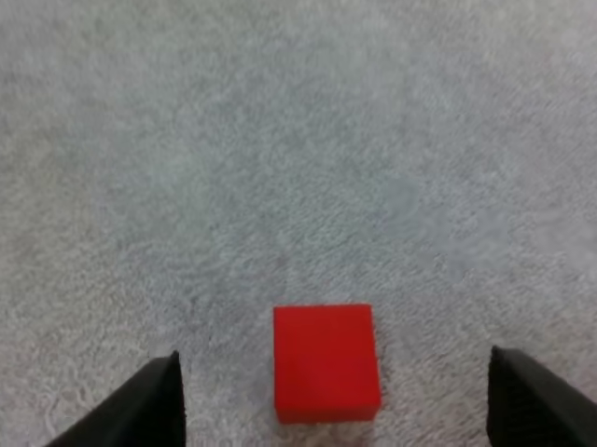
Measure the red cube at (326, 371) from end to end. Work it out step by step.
Actual size ~ 4.8 cm
Edges: (324, 305), (328, 422)
Size in the image = sqrt((328 - 324)**2 + (422 - 305)**2) = 117 px
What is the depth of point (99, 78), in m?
0.326
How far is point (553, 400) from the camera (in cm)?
8.6
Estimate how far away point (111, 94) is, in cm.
32.1
